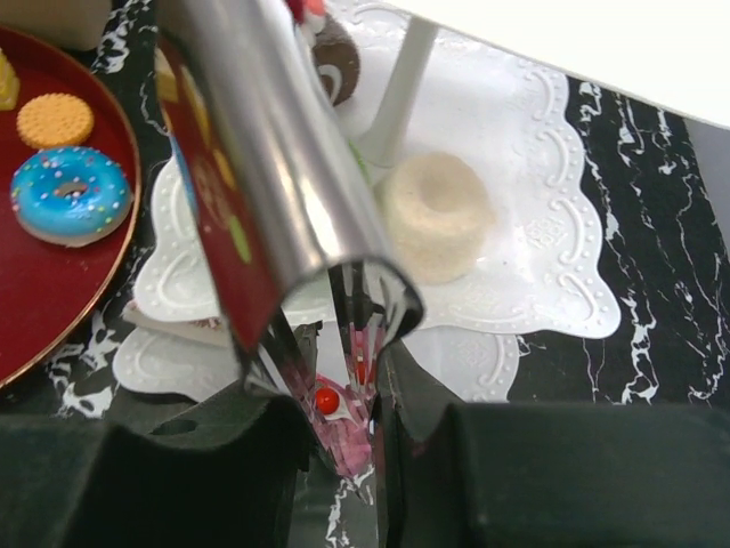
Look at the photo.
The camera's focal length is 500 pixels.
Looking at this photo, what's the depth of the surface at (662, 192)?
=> 45 cm
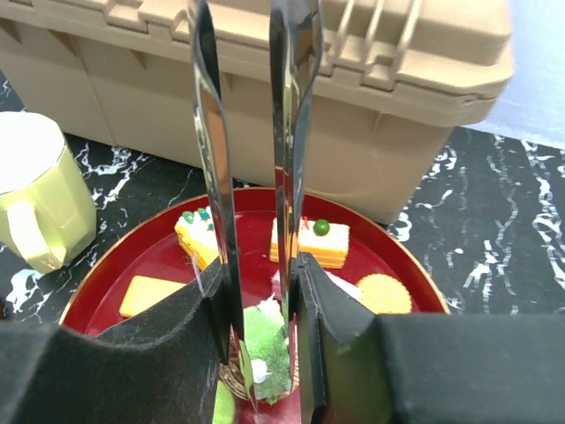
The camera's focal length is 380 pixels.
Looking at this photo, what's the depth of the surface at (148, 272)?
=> 33 cm
